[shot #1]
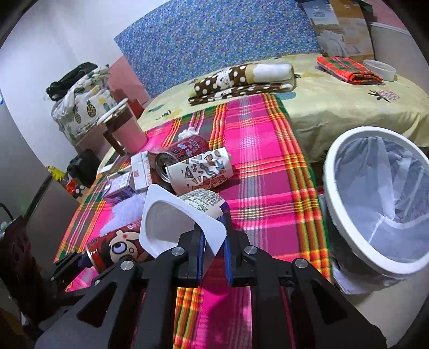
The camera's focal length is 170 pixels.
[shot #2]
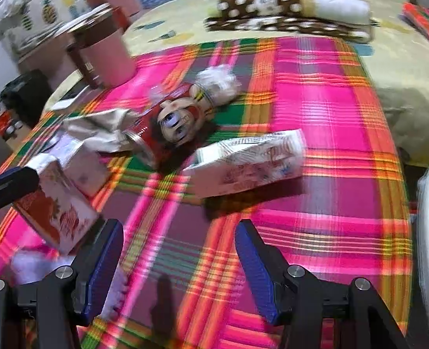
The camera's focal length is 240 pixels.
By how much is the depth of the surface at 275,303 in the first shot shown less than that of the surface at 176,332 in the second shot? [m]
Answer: 0.087
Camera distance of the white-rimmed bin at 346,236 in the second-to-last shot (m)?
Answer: 0.114
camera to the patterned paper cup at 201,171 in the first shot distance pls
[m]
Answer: 0.205
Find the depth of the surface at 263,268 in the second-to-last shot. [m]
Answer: 0.064
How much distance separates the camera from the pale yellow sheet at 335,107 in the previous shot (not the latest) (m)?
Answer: 0.367
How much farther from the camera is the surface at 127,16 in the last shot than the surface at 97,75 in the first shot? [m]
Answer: 0.430
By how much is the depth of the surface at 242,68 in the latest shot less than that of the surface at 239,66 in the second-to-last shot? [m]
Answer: 0.278
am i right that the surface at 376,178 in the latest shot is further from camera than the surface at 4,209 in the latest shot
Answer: Nope
